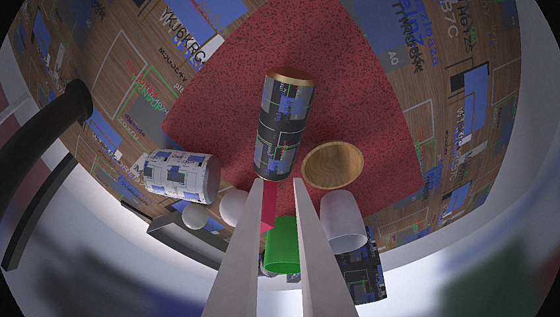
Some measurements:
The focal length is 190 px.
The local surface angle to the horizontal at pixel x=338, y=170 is 57°.
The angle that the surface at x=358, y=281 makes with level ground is 90°.
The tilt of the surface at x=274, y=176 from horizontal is 6°.
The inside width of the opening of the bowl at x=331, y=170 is 74 millimetres.
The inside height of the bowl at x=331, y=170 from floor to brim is 38 millimetres.
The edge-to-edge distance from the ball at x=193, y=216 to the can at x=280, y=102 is 183 millimetres.
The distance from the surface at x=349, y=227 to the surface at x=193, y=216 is 286 millimetres.
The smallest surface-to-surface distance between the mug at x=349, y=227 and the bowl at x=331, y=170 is 50 millimetres.
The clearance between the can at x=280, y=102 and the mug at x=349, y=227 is 102 millimetres.
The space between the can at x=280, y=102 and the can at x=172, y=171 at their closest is 57 millimetres.
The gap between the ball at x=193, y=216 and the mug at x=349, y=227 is 227 millimetres.
